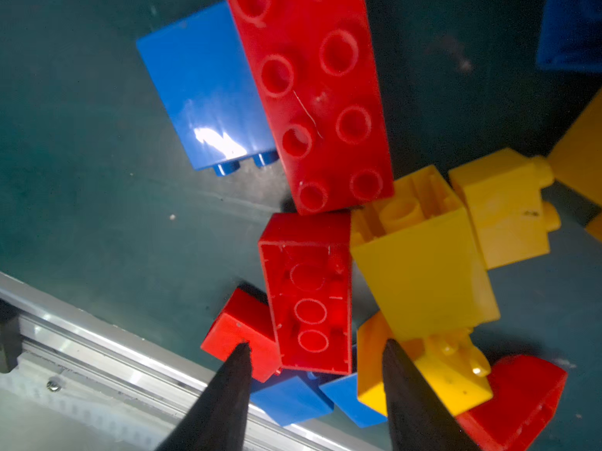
If a divider were set up midway between the upturned red brick @ [308, 294] and the yellow brick @ [420, 266], which compartment would the upturned red brick @ [308, 294] end up in, from the camera's view: left or right?
(A) left
(B) right
(A)

After mirroring the image left-to-right, would the yellow brick @ [420, 266] sit to the left or right of the upturned red brick @ [308, 294]?
(A) left
(B) right
(A)

